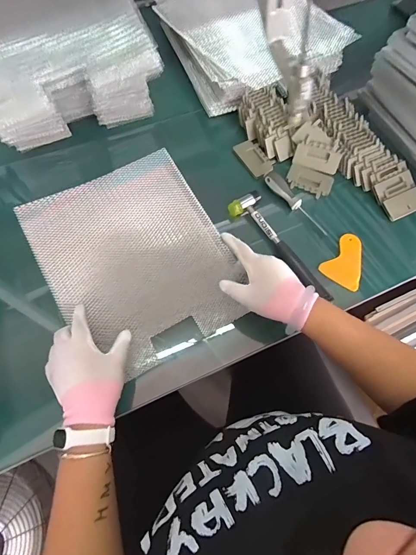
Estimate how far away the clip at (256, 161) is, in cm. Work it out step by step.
Edges: (242, 142), (268, 173)
True span parallel to the image plane ~ 8.1 cm
Span in pixels = sqrt((268 - 242)**2 + (173 - 142)**2) = 40 px
Focal length ~ 330 px
Depth = focal length * true span / span in pixels = 330 * 8.1 / 40 = 66.8 cm
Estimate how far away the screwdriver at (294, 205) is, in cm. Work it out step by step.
Edges: (268, 173), (325, 235)
True span parallel to the image plane ~ 15.7 cm
Span in pixels = sqrt((325 - 268)**2 + (235 - 173)**2) = 84 px
Depth = focal length * true span / span in pixels = 330 * 15.7 / 84 = 61.7 cm
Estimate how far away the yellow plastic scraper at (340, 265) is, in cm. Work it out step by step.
Edges: (351, 233), (351, 291)
True span parallel to the image plane ~ 10.3 cm
Span in pixels = 291 - 233 = 58 px
Depth = focal length * true span / span in pixels = 330 * 10.3 / 58 = 58.6 cm
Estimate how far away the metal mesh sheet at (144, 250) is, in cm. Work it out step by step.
Edges: (70, 188), (157, 363)
True span parallel to the image plane ~ 31.5 cm
Span in pixels = sqrt((157 - 70)**2 + (363 - 188)**2) = 195 px
Depth = focal length * true span / span in pixels = 330 * 31.5 / 195 = 53.3 cm
